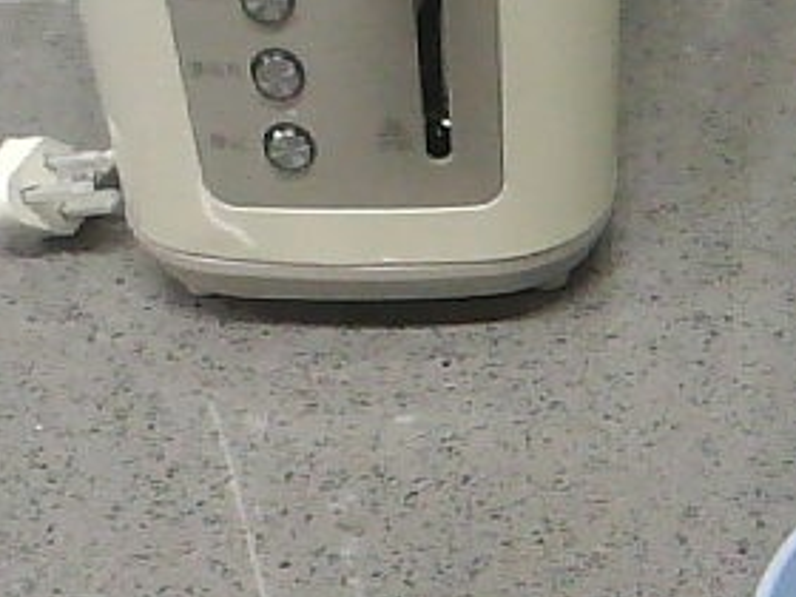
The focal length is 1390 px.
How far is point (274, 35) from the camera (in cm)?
35.5
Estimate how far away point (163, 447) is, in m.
0.381
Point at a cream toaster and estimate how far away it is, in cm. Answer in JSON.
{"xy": [359, 75], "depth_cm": 36.1}
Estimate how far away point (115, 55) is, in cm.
36.7
